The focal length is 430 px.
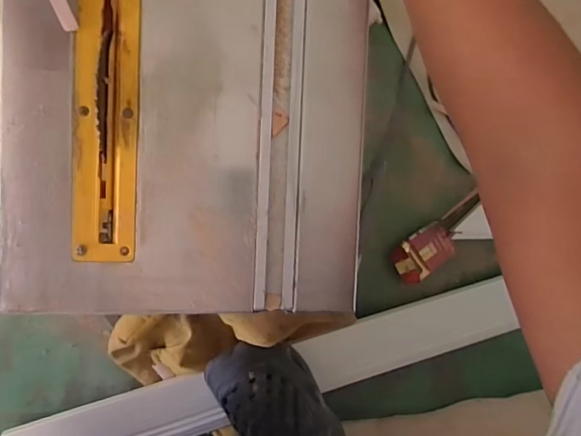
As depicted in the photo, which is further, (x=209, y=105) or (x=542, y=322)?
(x=209, y=105)

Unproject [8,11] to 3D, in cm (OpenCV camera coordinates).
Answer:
(-22.1, -16.2, 32.3)

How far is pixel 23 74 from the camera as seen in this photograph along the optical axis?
0.33 meters

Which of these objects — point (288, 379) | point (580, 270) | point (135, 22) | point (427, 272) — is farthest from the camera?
point (427, 272)

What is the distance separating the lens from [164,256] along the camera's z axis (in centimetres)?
35.6

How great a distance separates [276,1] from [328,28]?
0.162 feet

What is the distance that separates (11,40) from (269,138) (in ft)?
0.71

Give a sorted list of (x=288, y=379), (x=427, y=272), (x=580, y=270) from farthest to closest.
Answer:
(x=427, y=272) > (x=288, y=379) > (x=580, y=270)

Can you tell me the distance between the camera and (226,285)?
1.203 feet

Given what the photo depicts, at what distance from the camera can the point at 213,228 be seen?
1.182 ft

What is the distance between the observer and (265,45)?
14.00 inches

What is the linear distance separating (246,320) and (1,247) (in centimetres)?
29.5

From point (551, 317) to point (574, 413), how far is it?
4.3 cm

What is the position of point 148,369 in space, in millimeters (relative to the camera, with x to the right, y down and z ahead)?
(-203, 216, 613)

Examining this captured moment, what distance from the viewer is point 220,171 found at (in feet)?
1.17

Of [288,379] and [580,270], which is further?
[288,379]

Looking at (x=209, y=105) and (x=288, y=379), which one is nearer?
(x=209, y=105)

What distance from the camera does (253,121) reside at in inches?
14.15

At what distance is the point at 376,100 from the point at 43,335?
0.60 metres

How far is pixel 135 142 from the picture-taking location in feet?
1.13

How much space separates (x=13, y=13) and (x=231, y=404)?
0.49 m

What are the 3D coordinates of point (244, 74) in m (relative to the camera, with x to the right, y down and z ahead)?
(-0.039, -0.121, 0.354)

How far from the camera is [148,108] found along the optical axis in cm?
34.3
